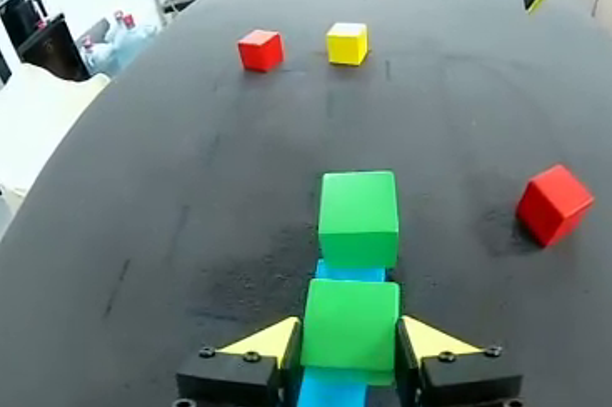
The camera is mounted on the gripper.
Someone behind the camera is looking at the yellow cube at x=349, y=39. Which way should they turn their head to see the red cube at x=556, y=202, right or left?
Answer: right
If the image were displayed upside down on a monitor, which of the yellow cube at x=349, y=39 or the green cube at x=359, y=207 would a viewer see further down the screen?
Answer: the yellow cube
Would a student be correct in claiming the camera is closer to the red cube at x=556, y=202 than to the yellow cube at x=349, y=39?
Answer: yes
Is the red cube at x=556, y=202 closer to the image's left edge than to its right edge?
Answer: no
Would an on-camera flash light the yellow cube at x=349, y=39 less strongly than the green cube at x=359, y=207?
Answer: yes
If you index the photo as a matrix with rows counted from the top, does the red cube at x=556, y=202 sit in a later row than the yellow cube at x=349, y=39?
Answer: yes
